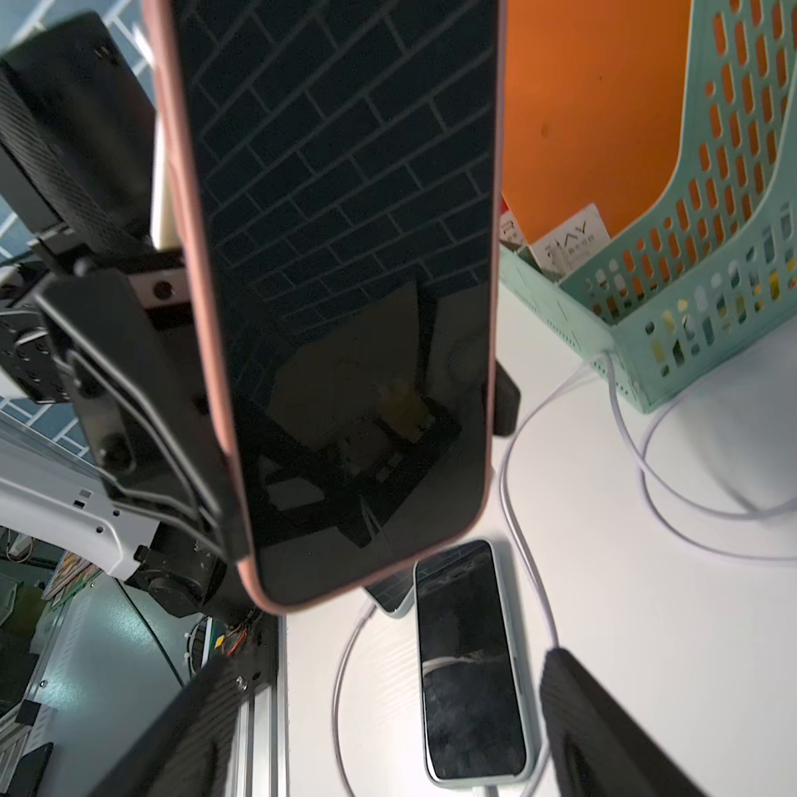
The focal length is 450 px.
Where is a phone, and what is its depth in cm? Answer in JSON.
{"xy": [471, 679], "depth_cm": 31.1}
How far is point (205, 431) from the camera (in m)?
0.085
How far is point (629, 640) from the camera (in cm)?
27.7
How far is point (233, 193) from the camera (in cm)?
7.0
